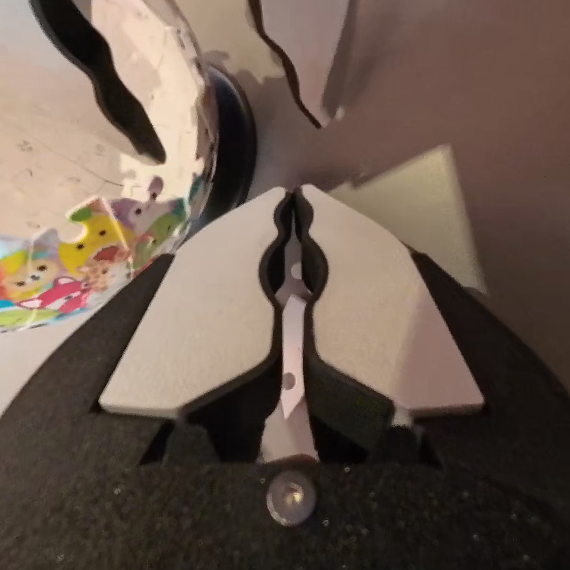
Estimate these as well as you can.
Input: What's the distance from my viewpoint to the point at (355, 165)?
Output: About 132 mm.
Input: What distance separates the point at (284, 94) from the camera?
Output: About 145 mm.
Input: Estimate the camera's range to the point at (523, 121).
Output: About 103 mm.
